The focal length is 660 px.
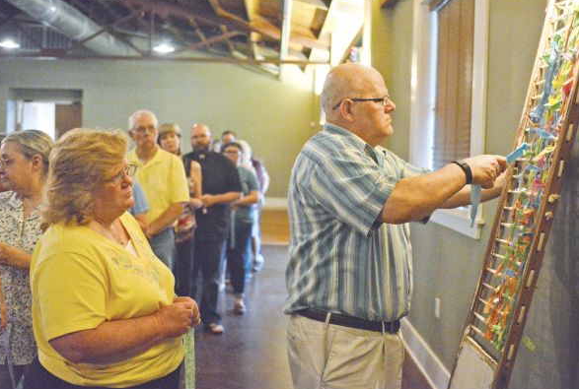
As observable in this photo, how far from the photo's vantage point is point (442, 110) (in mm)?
4202

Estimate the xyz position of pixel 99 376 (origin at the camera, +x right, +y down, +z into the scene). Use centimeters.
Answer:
(-48, 46, 166)

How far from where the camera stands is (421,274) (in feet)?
14.6

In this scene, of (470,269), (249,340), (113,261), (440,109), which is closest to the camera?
(113,261)

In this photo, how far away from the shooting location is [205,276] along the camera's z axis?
504 cm

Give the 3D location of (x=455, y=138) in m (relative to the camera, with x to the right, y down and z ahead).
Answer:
(0.97, -0.33, 3.87)

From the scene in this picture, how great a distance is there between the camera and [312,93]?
15.6 metres

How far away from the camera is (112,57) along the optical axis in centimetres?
1213

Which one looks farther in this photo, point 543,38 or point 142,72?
point 142,72

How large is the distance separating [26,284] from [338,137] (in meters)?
1.23

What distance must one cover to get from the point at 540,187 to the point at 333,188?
64cm

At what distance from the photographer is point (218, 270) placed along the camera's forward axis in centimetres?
509

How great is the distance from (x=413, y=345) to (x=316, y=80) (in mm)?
10766

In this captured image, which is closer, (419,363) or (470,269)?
(470,269)

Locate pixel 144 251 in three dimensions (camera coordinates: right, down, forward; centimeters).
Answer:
(-42, 16, 189)

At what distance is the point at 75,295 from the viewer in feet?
5.06

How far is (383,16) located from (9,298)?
4.26m

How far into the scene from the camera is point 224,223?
515 cm

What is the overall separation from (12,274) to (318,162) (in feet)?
3.89

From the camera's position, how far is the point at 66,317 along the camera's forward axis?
5.04 feet

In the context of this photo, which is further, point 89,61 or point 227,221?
point 89,61

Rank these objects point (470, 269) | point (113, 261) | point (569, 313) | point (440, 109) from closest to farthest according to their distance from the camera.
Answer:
point (113, 261) < point (569, 313) < point (470, 269) < point (440, 109)

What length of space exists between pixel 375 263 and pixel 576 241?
0.68 metres
